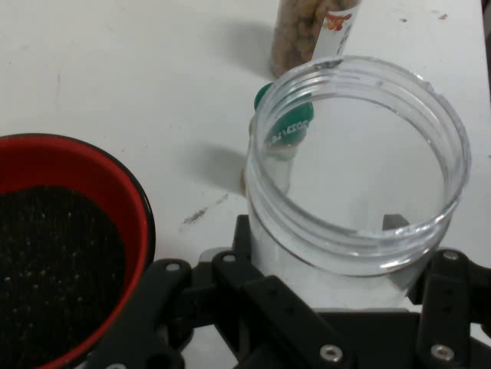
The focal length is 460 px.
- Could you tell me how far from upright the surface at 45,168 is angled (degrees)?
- 18°.
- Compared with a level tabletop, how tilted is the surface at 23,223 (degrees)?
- 12°.
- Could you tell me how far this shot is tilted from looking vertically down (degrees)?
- 30°.
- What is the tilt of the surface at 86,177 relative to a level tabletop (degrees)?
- 70°.
